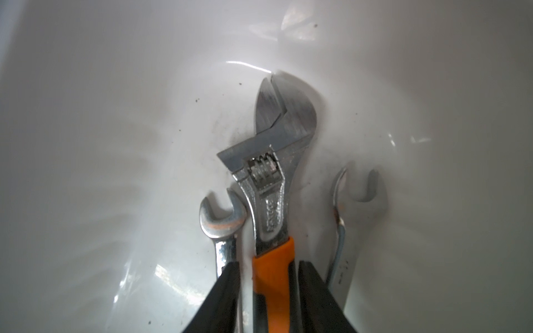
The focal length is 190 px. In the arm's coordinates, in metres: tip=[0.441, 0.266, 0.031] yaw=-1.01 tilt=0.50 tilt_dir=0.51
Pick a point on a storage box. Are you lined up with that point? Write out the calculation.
Storage box: at (115, 86)
Going straight down, the gripper lands at: (267, 271)
Gap right in the image: about -0.085 m
Gap up in the image: about 0.091 m
Image right, in the arm's axes = (cos(yaw), sin(yaw)) = (cos(-1.01), sin(-1.01)) = (0.532, -0.847)
Image up, in the arm's axes = (-sin(yaw), cos(yaw)) = (0.847, 0.532)
Move = gap right * image right + gap up * image up = -0.085 * (0.532, -0.847) + 0.091 * (0.847, 0.532) = (0.032, 0.120) m
New position = tip + move = (0.441, 0.266) + (0.032, 0.120) = (0.473, 0.386) m
Length of the move = sqrt(0.032^2 + 0.120^2) = 0.124 m
Lined up (within 0.02 m)? 0.124 >= 0.02, so no
